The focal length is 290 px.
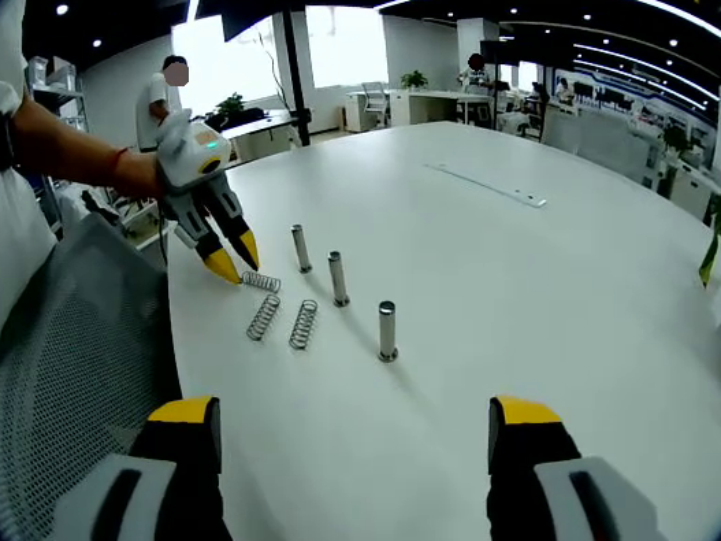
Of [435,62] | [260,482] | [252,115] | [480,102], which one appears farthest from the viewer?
[435,62]

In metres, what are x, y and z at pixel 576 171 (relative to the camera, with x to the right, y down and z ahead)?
(0.607, -0.273, 0.609)

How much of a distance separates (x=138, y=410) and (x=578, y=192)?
80.2 centimetres

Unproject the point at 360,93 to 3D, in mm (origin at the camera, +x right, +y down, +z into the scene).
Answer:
(9, -2935, 4173)

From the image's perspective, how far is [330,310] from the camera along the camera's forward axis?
11.27 inches

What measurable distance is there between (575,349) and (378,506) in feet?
0.711

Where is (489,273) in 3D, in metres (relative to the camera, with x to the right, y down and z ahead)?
(0.148, 0.003, 0.310)

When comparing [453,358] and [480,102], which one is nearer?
[453,358]

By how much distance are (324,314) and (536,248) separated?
29.0cm

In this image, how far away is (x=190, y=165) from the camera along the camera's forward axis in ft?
0.774

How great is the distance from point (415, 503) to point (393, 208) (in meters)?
0.404

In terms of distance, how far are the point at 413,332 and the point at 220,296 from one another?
0.224m

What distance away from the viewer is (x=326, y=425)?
0.189m

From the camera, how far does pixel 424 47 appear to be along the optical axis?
468.1 cm

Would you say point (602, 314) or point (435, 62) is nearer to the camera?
point (602, 314)

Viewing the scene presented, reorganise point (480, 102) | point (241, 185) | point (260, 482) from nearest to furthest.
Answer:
point (260, 482) < point (241, 185) < point (480, 102)

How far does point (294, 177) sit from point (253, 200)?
13.2cm

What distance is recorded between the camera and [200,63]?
3017 mm

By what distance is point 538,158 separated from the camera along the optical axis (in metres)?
0.691

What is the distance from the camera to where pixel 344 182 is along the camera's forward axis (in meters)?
0.570

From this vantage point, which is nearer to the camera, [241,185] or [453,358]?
[453,358]

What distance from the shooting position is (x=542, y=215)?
411mm

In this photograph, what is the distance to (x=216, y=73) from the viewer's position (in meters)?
3.240
